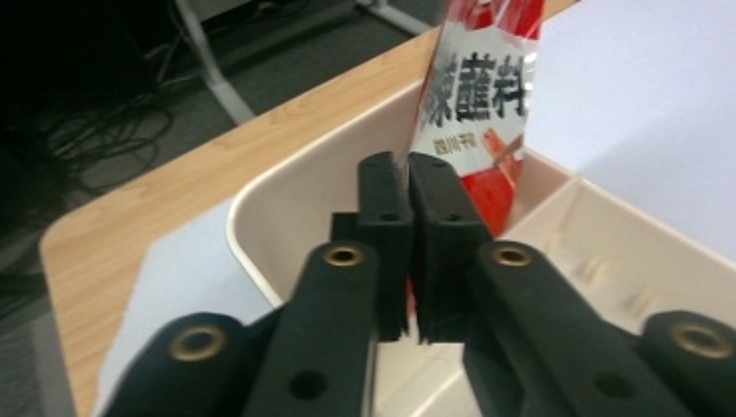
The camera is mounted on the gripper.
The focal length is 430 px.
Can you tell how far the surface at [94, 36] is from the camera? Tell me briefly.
1339mm.
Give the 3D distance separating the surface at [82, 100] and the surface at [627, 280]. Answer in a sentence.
My estimate is 1909mm.
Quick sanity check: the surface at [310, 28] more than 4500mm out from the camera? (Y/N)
N
